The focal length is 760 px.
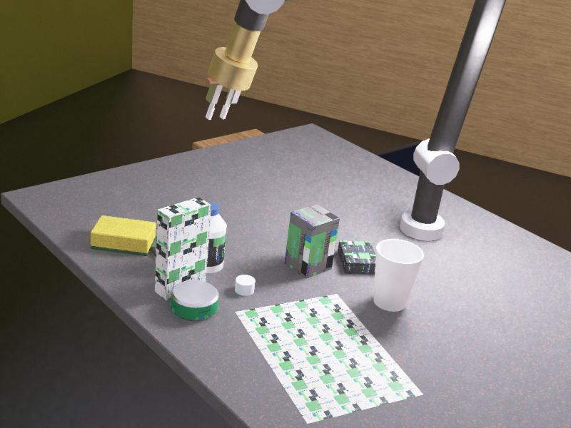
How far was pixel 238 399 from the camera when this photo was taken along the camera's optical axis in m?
1.17

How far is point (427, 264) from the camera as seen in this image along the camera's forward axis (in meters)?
1.60

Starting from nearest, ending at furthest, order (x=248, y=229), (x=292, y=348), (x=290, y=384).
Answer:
(x=290, y=384) → (x=292, y=348) → (x=248, y=229)

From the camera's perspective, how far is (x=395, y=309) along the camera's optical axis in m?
1.43

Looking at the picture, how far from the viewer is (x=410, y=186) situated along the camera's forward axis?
1935 millimetres

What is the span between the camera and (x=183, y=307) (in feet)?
4.34

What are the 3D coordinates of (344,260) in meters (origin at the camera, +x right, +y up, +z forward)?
(0.119, -0.094, 1.540)

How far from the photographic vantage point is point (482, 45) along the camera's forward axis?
4.938ft

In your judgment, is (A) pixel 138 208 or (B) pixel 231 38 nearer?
(B) pixel 231 38

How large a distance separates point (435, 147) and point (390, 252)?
11.45 inches

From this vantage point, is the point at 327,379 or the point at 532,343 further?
the point at 532,343

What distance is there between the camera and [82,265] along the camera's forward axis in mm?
1456

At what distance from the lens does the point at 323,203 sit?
179.7 centimetres

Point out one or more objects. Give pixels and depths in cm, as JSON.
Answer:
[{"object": "cylinder", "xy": [245, 284], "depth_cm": 141.4}, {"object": "box", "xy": [181, 245], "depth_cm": 135.0}, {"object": "sponge", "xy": [123, 235], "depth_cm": 149.3}]

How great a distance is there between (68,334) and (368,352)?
5.218 ft

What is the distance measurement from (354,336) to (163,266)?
1.183 ft

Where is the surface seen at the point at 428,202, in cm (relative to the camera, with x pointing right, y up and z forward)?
(31.2, 2.6, 166.0)

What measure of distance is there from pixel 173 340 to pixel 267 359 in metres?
0.16
